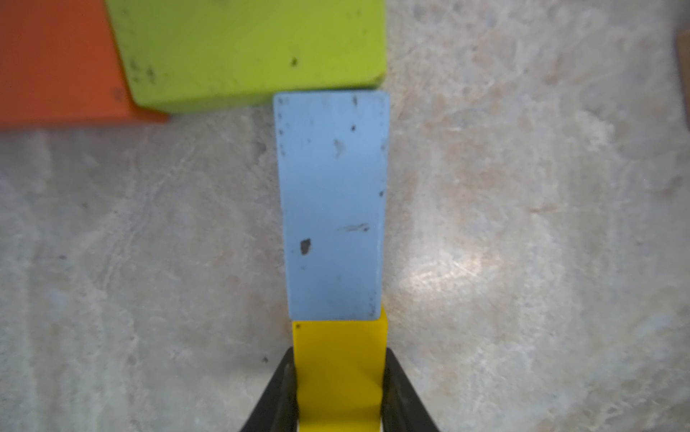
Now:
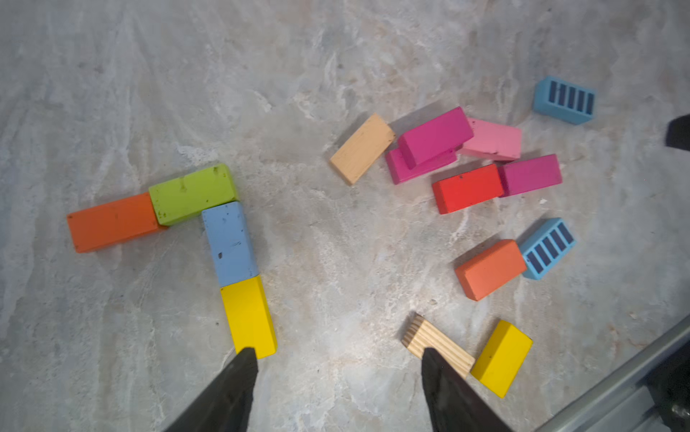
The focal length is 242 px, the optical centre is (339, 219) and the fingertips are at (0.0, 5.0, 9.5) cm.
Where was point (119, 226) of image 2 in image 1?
[32, 84]
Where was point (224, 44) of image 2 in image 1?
out of view
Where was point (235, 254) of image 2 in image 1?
[347, 250]
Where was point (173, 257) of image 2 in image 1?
[180, 201]
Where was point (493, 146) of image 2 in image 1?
out of view
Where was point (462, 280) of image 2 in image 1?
out of view
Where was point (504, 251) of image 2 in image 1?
out of view
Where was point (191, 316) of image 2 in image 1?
[214, 334]
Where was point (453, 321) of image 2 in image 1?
out of view
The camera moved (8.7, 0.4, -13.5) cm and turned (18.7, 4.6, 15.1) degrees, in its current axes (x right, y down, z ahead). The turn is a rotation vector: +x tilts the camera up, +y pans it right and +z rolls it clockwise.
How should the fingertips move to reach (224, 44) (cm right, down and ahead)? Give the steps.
Match in image 1: out of view, so can't triangulate
Depth ≈ 22.1 cm
Right of the camera ≈ -10.5 cm
Down from the camera ≈ -15.1 cm
From the fingertips = (right, down, depth) - fingertips = (-10.5, -15.1, 22.1) - (0.0, 5.0, 9.5) = (-10.5, -20.1, 12.6) cm
Between the fingers? no
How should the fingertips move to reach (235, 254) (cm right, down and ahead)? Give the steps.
Match in image 1: (347, 250)
Lens distortion: small
Corrected for the turn = (347, 250) rotated by (-18.7, -4.6, -15.1) degrees = (347, 335)
Disparity in x = 347 - 235 = 112 px
Pixels from centre = 347 - 339 = 8 px
Depth = (focal length * move right - pixels from centre * move ahead) / disparity = (242 * 8.7 - 8 * (-13.5)) / 112 = (2105.4 - (-108)) / 112 = 2213.4 / 112 = 19.8 cm
Right of the camera ≈ -8.5 cm
Down from the camera ≈ 2.7 cm
From the fingertips = (right, down, depth) - fingertips = (-8.5, 2.7, 19.8) - (0.0, 5.0, 9.5) = (-8.5, -2.3, 10.3) cm
Between the fingers? no
